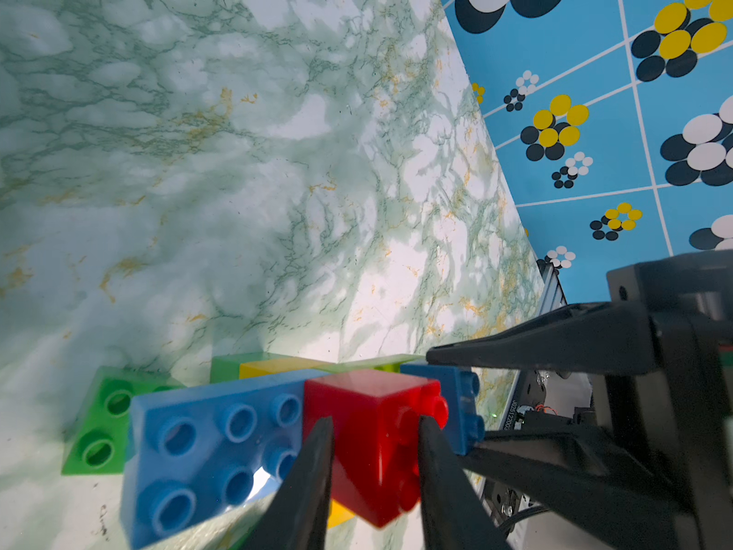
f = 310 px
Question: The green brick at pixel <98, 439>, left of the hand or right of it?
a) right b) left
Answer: b) left

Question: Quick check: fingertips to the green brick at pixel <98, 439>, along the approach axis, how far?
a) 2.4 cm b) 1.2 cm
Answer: b) 1.2 cm

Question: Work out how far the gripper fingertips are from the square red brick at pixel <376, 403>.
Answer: 1.5 cm

